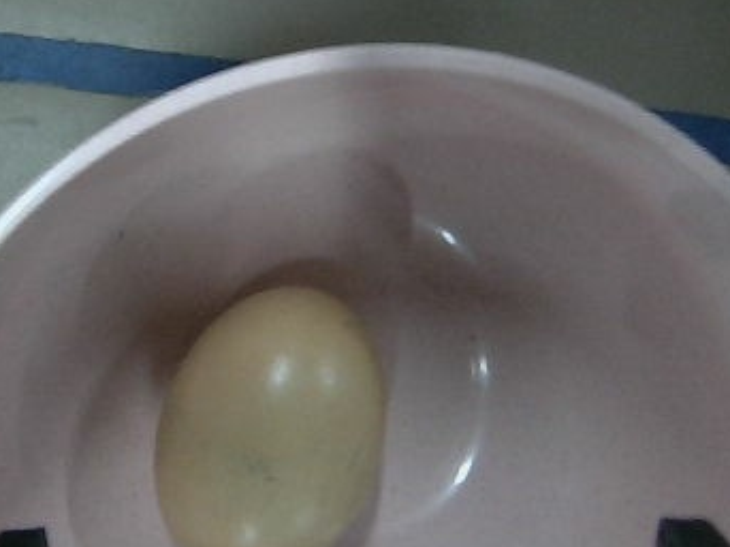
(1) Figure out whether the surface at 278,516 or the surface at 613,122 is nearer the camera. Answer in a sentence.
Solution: That would be the surface at 613,122.
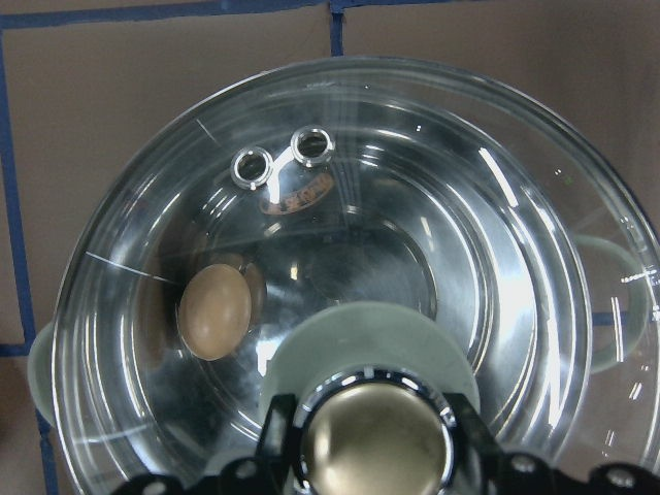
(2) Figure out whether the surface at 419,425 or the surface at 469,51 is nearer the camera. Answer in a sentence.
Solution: That would be the surface at 419,425.
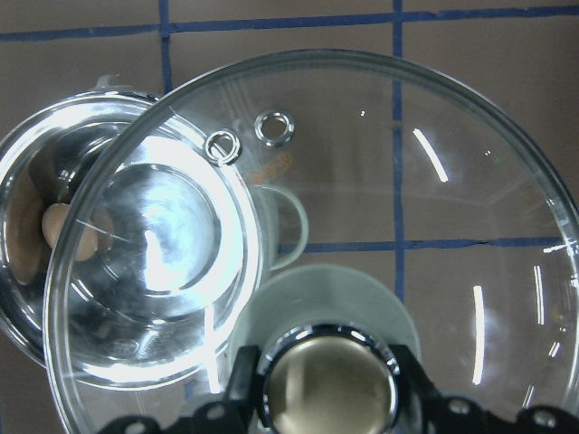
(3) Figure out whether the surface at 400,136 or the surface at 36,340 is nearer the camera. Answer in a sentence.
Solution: That would be the surface at 36,340.
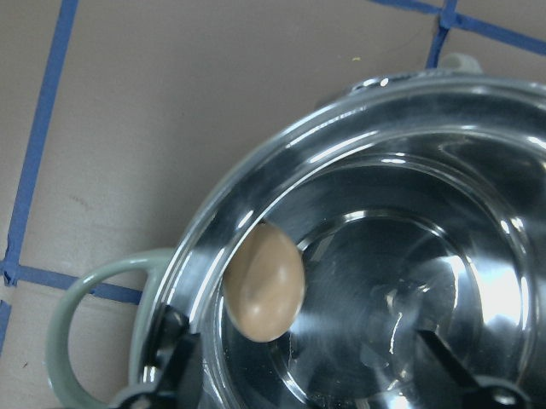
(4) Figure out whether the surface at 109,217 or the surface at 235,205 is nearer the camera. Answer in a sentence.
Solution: That would be the surface at 235,205.
